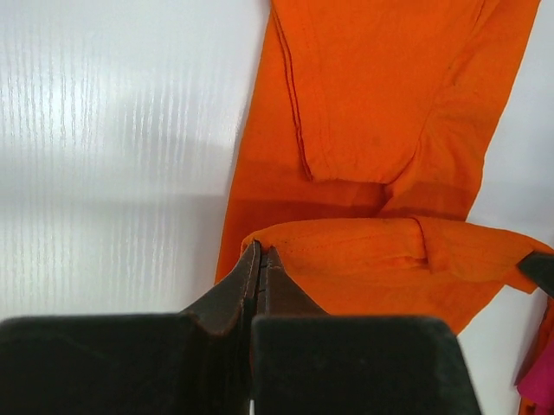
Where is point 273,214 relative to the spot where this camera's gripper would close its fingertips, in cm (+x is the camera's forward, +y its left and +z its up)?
(7.5, -0.2, 1.7)

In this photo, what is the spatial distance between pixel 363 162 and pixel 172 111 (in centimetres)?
12.5

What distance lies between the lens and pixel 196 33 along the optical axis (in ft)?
0.605

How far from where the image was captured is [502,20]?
0.239 metres

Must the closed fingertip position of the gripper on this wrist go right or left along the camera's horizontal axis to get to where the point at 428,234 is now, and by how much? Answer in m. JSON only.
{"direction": "right", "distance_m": 0.094}

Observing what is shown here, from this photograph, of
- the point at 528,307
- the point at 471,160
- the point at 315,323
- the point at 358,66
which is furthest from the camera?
the point at 528,307

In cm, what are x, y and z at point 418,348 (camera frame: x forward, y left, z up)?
(3.2, -1.3, -1.3)

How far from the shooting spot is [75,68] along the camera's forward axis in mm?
169

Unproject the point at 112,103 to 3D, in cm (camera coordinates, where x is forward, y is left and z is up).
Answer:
(17.8, 8.9, 5.7)

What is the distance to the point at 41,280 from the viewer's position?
185 millimetres

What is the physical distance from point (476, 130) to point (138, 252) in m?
0.257

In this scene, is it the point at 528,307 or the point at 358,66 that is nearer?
the point at 358,66

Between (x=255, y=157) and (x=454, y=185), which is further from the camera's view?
(x=454, y=185)

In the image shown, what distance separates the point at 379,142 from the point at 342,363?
0.216 metres

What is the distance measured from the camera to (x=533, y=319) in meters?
0.366

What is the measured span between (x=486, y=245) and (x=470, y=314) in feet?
0.238

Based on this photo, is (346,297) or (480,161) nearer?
(346,297)

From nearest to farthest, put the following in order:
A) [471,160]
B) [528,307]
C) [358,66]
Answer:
[358,66] → [471,160] → [528,307]

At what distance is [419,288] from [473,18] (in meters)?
0.192

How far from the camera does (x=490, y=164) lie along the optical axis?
28.9 centimetres

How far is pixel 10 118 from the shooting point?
16.4cm

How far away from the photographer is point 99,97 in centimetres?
17.5

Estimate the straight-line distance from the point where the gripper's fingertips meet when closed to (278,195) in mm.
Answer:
78

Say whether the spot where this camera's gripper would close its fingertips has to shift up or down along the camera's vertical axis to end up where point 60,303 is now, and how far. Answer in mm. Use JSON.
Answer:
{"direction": "down", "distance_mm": 33}

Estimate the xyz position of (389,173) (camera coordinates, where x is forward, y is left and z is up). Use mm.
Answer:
(237, -77, 27)

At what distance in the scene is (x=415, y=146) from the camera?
240 millimetres

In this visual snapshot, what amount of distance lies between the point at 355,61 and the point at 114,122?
14.8 cm
